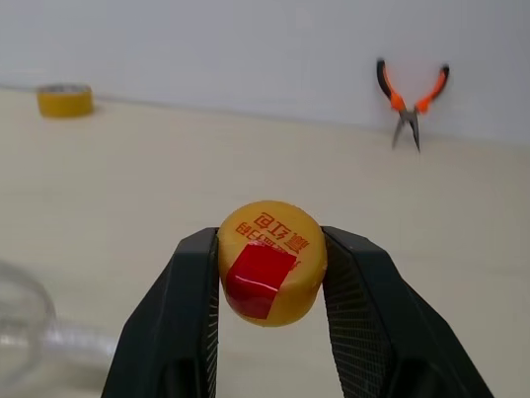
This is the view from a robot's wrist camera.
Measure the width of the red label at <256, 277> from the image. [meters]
~0.011 meters.
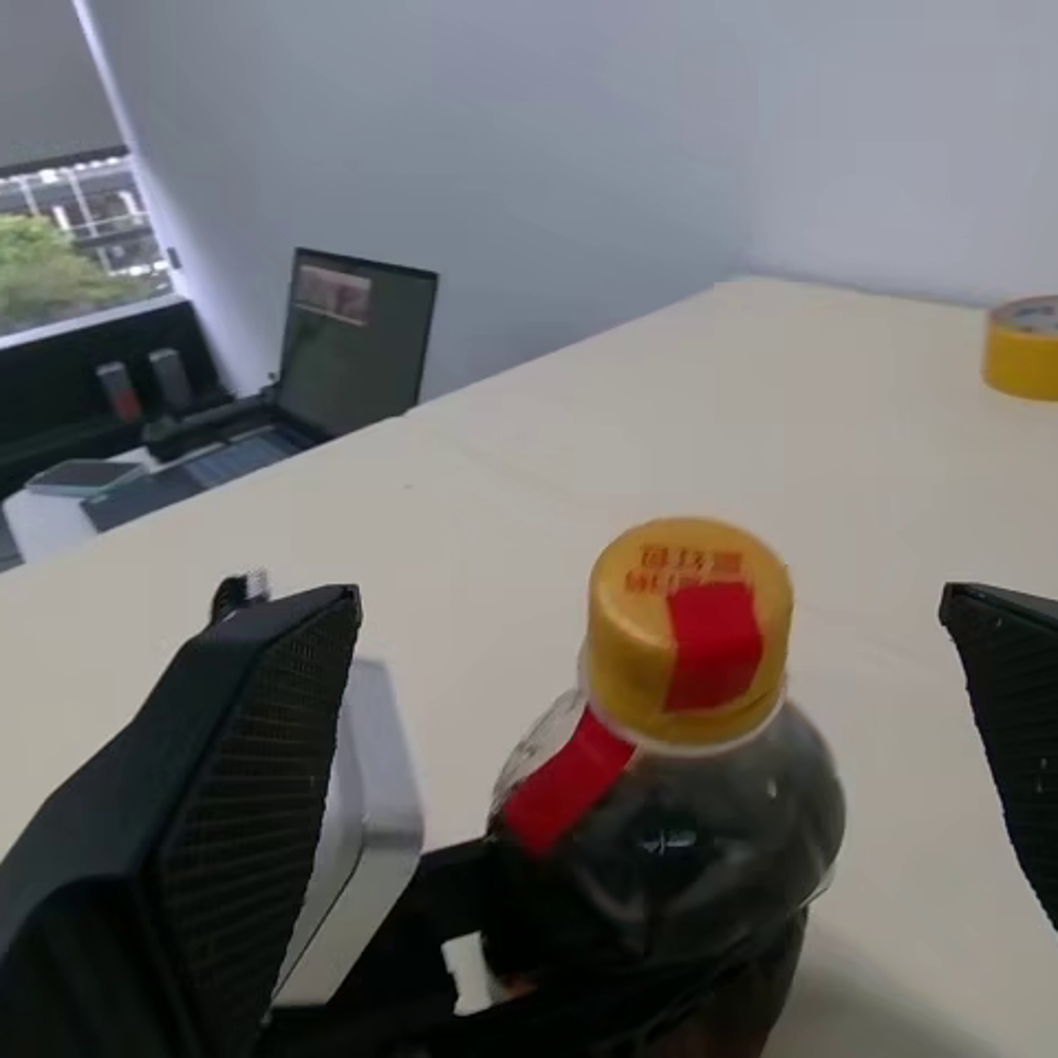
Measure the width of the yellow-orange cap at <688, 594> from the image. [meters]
~0.028 meters.
